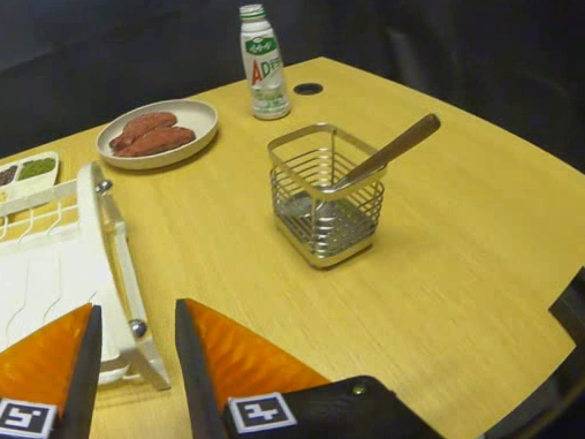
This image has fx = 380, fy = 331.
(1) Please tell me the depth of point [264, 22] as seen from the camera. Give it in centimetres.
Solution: 48.0 centimetres
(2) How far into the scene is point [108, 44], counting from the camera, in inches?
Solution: 23.7 inches
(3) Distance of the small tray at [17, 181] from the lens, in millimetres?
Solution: 467 millimetres
